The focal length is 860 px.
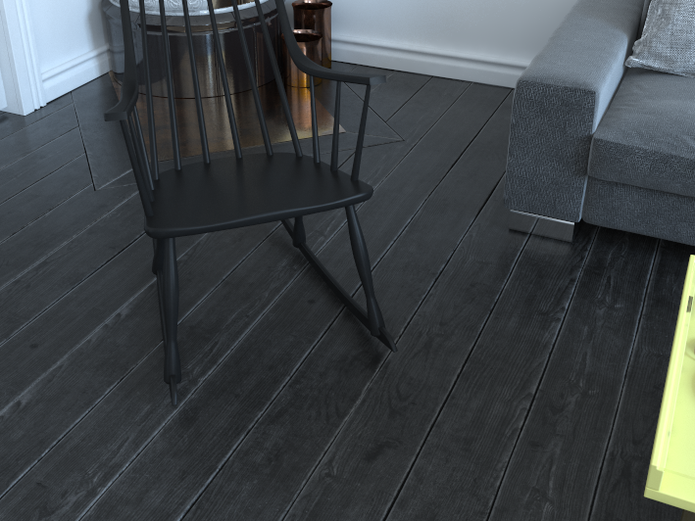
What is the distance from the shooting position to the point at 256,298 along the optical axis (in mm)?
2269

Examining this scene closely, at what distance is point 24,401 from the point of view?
76.4 inches

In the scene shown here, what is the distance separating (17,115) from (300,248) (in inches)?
59.8

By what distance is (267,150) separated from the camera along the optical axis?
2242mm

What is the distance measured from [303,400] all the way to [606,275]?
94 cm

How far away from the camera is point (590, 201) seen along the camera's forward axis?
2.39 m

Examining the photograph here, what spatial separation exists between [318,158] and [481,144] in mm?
1077

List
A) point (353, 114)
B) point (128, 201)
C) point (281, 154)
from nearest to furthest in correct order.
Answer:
point (281, 154)
point (128, 201)
point (353, 114)

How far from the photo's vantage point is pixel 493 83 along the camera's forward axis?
3.54 meters

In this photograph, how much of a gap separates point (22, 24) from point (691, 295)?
10.2 metres

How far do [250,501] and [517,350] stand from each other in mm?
749

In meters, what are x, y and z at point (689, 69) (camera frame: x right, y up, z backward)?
(1.01, 0.57, -2.52)

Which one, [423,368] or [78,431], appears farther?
[423,368]

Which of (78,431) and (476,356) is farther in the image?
(476,356)

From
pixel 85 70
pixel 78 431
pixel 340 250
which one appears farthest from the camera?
pixel 85 70

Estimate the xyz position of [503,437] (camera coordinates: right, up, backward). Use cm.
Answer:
(33, -37, -185)

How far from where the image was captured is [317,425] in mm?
1882

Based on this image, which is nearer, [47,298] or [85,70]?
[47,298]

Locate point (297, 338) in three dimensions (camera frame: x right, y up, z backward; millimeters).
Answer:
(-122, -188, -2129)

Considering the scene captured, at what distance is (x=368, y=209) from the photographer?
8.75ft

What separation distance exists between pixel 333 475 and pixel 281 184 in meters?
0.67

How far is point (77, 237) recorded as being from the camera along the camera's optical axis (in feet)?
8.27

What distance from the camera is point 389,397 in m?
1.96
